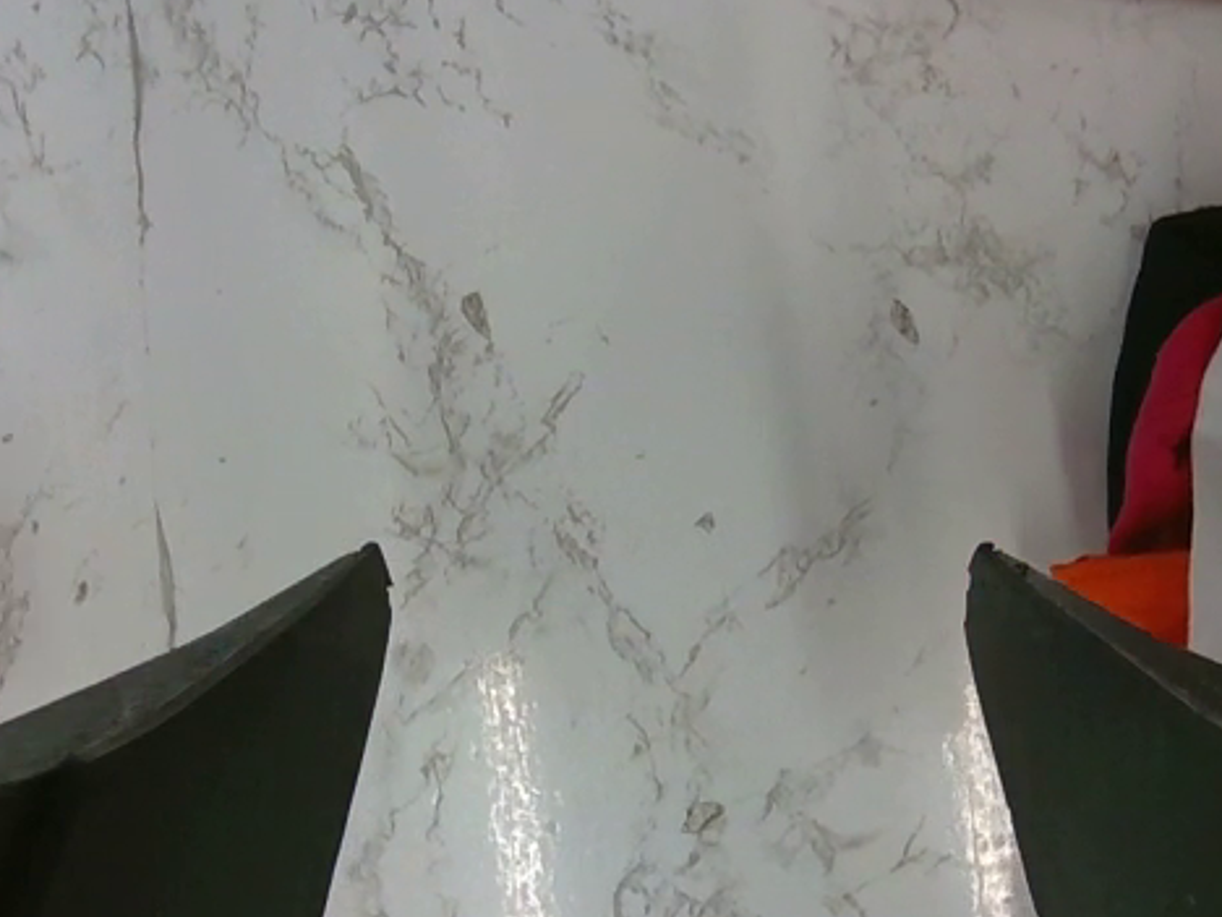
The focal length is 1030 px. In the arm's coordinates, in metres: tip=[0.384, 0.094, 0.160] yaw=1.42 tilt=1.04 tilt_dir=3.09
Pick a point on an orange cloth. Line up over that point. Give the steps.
Orange cloth: pixel (1142, 589)
Spot straight below the gripper: (763, 592)
Gap right in the picture ≈ 0.089 m
Gap up in the picture ≈ -0.001 m
Picture right, in the arm's axes = (cos(yaw), sin(yaw)) = (cos(1.42), sin(1.42)) = (0.150, 0.989)
Picture up, in the arm's axes = (-sin(yaw), cos(yaw)) = (-0.989, 0.150)
Move = gap right × picture right + gap up × picture up = 0.089 × (0.150, 0.989) + (-0.001) × (-0.989, 0.150) = (0.014, 0.088) m
New position = tip + move = (0.384, 0.094) + (0.014, 0.088) = (0.398, 0.182) m
Distance to move = √(0.014² + 0.088²) = 0.089 m
Lined up to begin with (within 0.02 m)? 0.089 ≥ 0.02, so no
